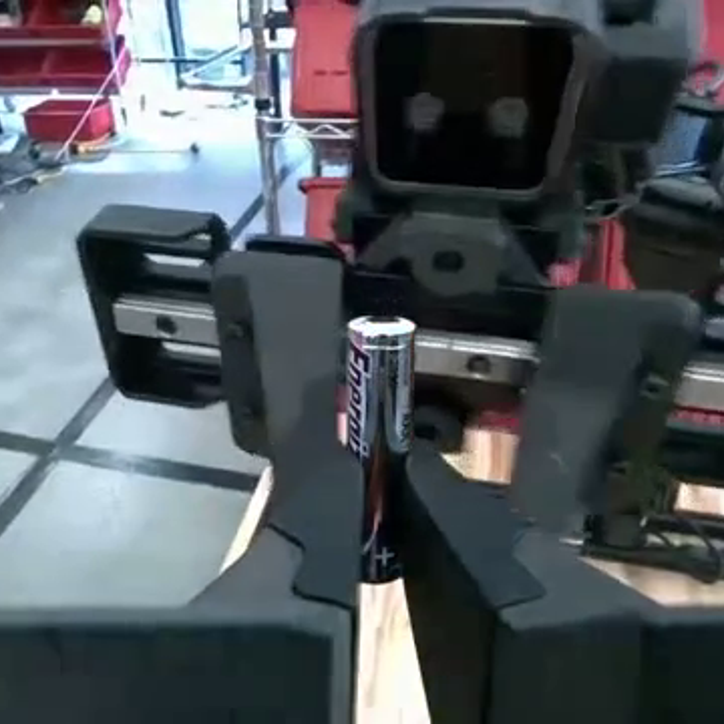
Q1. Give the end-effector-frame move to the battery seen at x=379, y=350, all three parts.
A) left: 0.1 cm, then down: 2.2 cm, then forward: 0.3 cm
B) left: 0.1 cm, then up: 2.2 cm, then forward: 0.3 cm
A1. B

